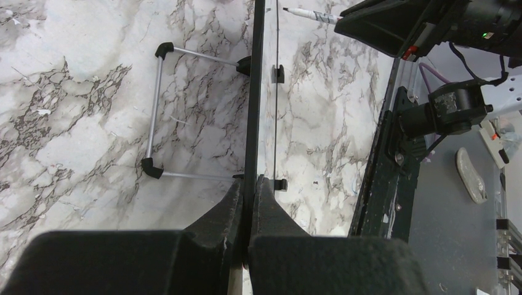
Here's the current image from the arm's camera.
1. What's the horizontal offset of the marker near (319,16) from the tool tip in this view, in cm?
7.6 cm to the right
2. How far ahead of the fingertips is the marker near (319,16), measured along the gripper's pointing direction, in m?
about 0.244 m
